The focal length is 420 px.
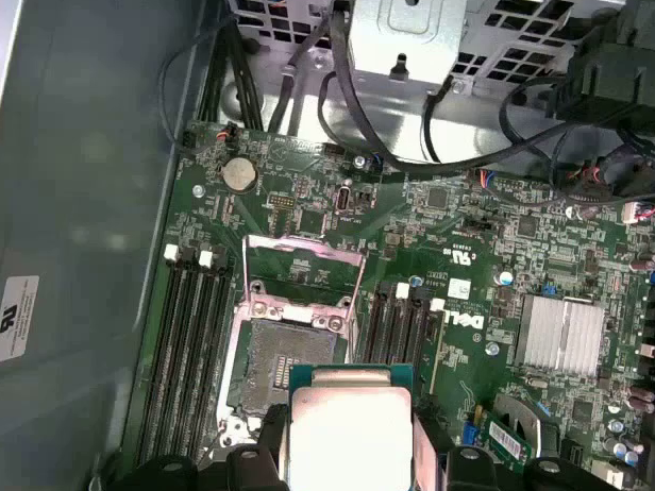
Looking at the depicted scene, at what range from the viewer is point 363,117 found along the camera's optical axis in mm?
225

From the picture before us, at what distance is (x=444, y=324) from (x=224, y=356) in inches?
5.34

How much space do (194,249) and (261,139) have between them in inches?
3.17

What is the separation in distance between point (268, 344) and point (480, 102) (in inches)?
8.28

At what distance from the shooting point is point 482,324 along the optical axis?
0.851 ft

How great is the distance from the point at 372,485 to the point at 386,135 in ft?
0.680

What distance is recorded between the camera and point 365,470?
14.8 cm

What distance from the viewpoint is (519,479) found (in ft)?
0.349

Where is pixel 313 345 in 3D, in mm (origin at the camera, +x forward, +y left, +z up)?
(253, 9, -61)

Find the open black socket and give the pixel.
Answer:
[286,365]

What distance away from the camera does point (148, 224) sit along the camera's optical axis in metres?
0.255

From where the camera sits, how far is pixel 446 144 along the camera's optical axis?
0.280 meters

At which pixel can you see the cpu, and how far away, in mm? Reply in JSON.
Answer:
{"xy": [349, 433], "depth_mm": 147}

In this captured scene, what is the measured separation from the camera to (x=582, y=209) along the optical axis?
0.265 m

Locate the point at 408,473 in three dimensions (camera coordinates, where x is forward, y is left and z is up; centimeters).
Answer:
(14.9, -2.9, -8.2)

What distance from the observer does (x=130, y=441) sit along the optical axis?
0.249 meters

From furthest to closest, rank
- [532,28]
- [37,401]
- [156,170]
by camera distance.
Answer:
[156,170], [532,28], [37,401]

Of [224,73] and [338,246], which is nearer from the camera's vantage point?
[338,246]

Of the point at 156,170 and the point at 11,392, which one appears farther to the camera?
the point at 156,170
